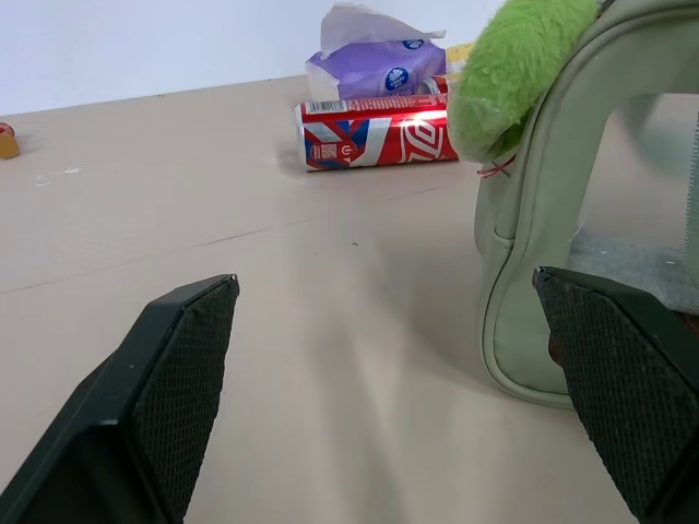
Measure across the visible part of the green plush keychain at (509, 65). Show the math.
Physical size ≈ 2.4 cm
Edges: (475, 45), (547, 89)
Size in pixels = √((547 − 475)² + (89 − 45)²) = 84 px
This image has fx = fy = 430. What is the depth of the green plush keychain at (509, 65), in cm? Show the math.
Distance from the camera = focal length × physical size ÷ size in pixels = 430 × 2.4 ÷ 84 = 12.3 cm
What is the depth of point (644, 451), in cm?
6.5
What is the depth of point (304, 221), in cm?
30.5
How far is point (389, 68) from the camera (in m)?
0.385
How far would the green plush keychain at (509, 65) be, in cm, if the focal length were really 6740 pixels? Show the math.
Distance from the camera = focal length × physical size ÷ size in pixels = 6740 × 2.4 ÷ 84 = 192.6 cm
